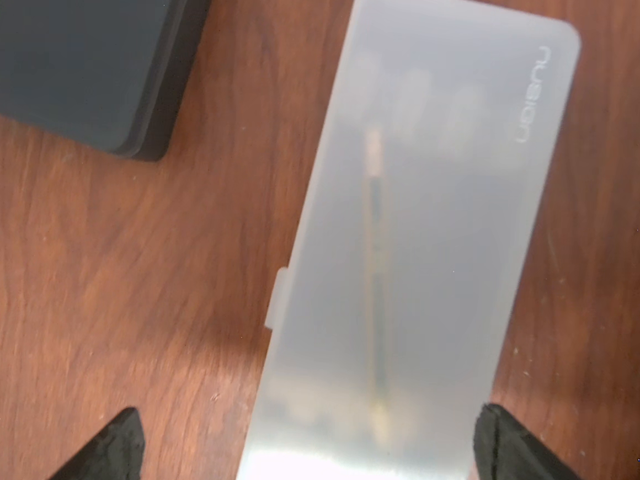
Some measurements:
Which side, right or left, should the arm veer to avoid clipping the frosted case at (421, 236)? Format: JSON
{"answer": "left"}
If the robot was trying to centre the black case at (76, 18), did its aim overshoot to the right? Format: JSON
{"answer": "yes"}
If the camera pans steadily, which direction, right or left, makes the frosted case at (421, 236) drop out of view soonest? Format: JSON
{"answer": "left"}
